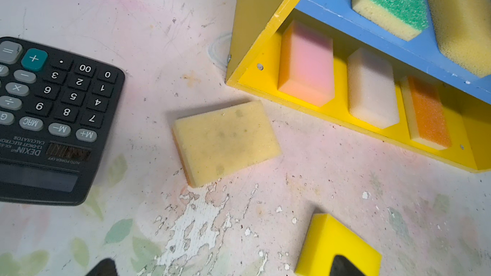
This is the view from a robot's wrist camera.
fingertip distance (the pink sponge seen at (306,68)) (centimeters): 29
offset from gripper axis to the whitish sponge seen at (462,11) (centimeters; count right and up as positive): [25, 8]
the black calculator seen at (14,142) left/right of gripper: left
